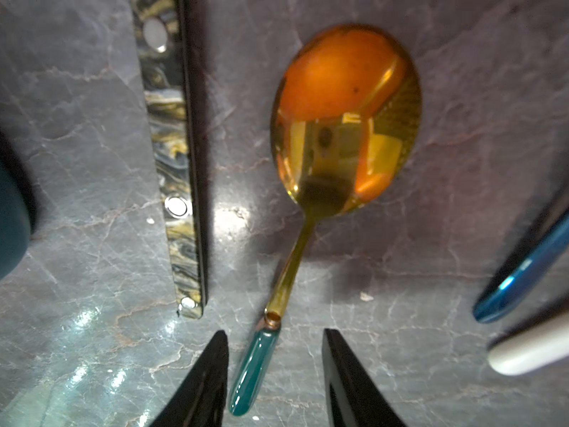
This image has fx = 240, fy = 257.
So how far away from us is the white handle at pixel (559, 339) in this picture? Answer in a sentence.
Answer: From the look of it, the white handle at pixel (559, 339) is 0.098 meters from the camera.
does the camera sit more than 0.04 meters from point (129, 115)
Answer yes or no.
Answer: Yes
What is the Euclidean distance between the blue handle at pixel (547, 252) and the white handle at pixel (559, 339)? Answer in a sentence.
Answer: The estimated distance from the white handle at pixel (559, 339) to the blue handle at pixel (547, 252) is 0.039 meters.
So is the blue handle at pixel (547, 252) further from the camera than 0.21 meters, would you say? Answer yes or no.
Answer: No
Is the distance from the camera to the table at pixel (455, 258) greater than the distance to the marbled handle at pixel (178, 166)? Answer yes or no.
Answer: Yes
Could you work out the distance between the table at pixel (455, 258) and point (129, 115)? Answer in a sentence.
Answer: A string stretched from the table at pixel (455, 258) to point (129, 115) would measure 0.127 meters.
